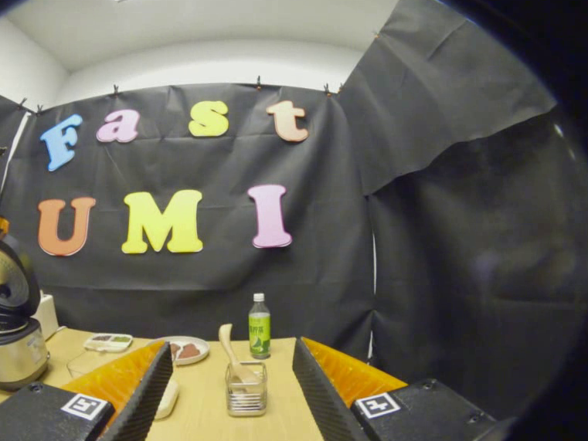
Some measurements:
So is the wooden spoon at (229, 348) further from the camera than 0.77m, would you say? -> no
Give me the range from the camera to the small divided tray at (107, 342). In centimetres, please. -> 51.6cm
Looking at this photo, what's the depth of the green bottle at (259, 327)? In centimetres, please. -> 60.3cm
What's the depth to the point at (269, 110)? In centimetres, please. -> 110.9cm
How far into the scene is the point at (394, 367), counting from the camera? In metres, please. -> 0.783m
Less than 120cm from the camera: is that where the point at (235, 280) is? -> yes
